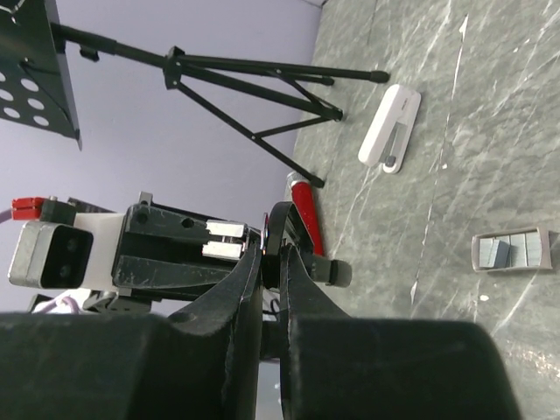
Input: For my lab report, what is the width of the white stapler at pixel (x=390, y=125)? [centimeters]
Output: 5.0 centimeters
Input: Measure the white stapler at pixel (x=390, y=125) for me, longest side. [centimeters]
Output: 9.8 centimeters
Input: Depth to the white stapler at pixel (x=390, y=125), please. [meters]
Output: 0.420 meters
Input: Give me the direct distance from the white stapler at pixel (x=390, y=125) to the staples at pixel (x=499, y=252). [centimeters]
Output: 20.6 centimeters
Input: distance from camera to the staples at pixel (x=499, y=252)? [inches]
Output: 10.7 inches
